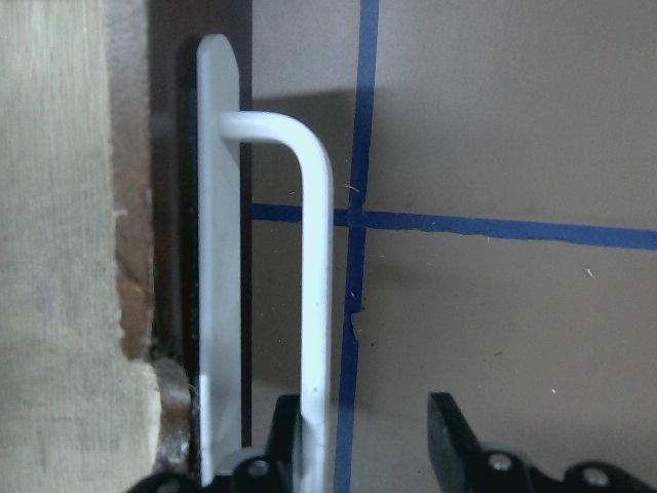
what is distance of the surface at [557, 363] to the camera 9.9 inches.
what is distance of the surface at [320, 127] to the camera 10.8 inches.
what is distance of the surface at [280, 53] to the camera 10.9 inches.
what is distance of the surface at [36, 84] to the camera 7.1 inches.
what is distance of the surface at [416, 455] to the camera 10.9 inches.
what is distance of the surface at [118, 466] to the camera 7.5 inches.
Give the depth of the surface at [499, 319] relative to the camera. 10.1 inches.
